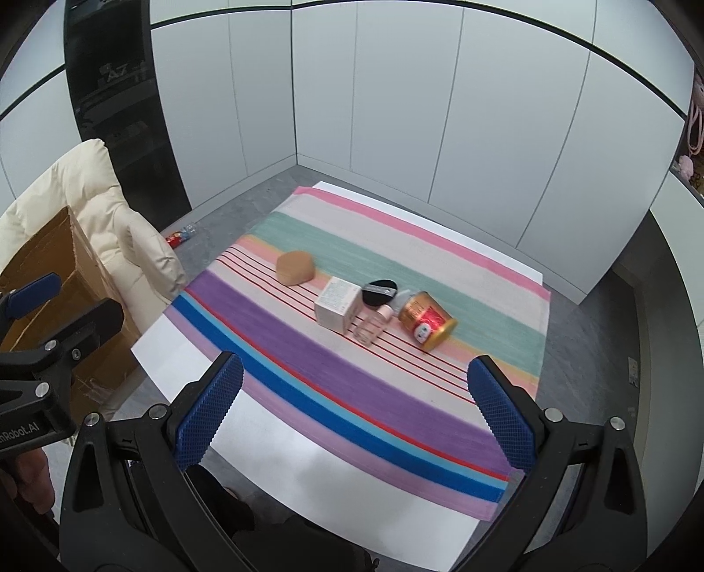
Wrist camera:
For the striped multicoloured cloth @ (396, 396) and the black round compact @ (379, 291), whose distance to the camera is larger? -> The more distant is the black round compact.
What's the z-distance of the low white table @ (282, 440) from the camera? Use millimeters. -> Somewhere near 268 mm.
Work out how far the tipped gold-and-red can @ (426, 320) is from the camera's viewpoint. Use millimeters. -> Maybe 327 mm.
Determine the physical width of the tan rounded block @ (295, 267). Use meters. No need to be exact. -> Maybe 0.06 m.
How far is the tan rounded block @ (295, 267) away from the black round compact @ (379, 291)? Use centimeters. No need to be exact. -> That's roughly 14 cm.
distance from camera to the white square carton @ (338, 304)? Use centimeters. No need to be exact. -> About 34 cm from the camera.
